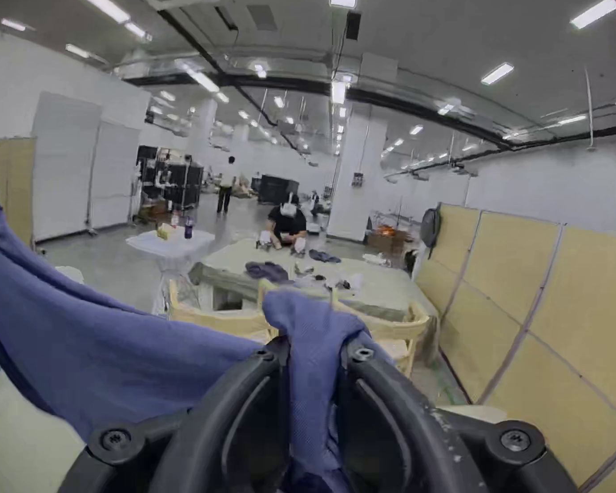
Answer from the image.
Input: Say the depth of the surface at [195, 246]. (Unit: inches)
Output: Approximately 64.7 in.
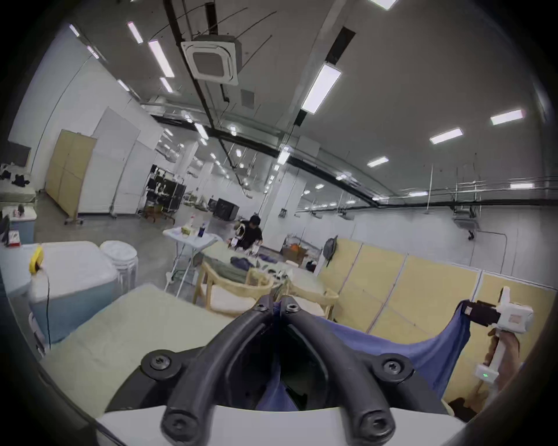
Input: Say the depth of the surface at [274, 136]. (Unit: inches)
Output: Approximately 252.8 in.
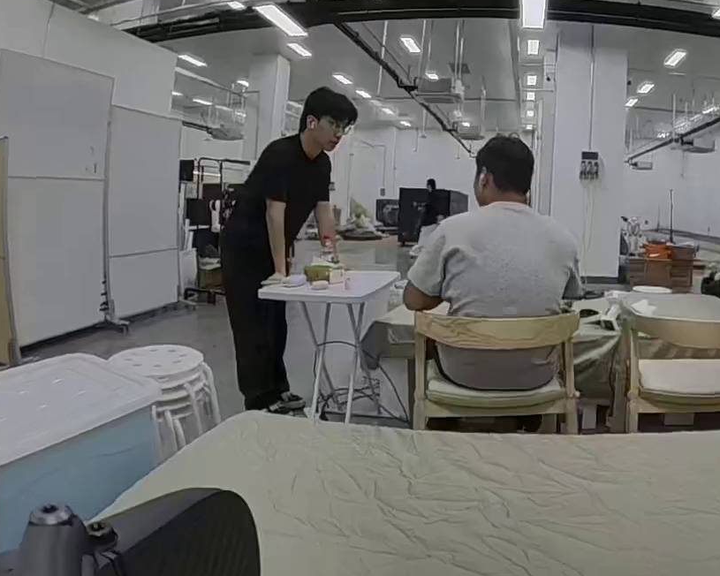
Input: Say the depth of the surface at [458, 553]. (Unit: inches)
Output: Approximately 29.7 in.
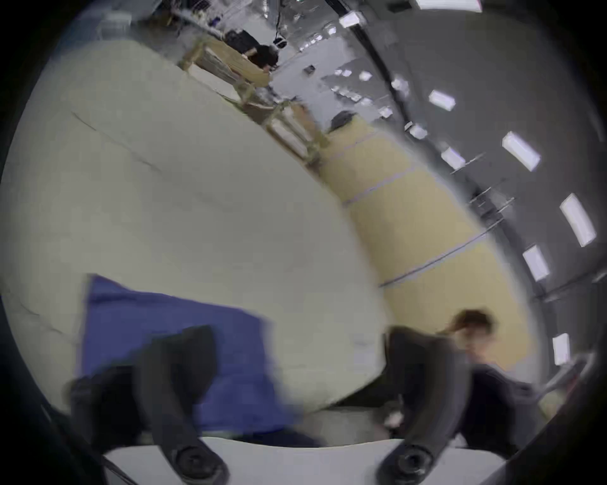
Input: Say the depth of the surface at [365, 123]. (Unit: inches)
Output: Approximately 95.1 in.
